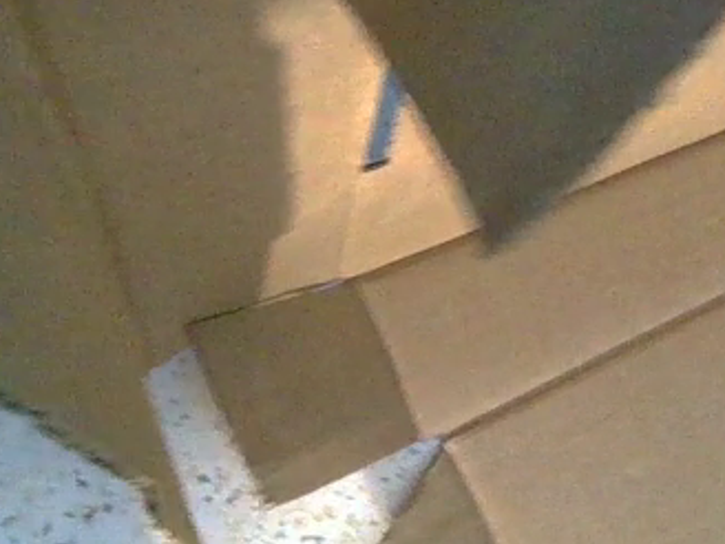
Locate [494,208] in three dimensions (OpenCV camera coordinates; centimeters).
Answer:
(1.4, -0.7, 9.4)

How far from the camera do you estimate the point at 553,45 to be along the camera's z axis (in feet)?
0.272

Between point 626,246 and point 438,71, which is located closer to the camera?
point 438,71

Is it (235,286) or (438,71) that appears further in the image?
(235,286)

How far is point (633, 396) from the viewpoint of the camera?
22.2 cm

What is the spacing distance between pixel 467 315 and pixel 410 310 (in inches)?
0.60

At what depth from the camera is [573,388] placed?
0.220 meters

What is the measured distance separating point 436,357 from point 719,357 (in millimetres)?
80

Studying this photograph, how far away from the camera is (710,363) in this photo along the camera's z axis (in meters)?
0.227

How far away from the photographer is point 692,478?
217mm

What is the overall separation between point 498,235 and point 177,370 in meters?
0.132

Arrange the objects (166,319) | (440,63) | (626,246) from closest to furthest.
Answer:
(440,63) < (166,319) < (626,246)

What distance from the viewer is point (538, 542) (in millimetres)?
208

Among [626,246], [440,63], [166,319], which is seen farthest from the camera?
[626,246]

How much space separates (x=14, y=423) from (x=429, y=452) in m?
0.097

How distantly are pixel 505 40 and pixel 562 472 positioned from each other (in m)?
0.151

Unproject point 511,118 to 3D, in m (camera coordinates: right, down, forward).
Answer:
(0.016, -0.016, 0.089)

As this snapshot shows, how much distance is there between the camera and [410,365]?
0.216 metres

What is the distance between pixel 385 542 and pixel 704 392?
95 mm

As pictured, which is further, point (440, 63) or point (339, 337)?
point (339, 337)

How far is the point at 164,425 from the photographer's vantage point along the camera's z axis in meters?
0.205

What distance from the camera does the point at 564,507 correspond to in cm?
21.1

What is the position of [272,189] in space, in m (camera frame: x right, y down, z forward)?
(-0.016, -0.015, 0.156)
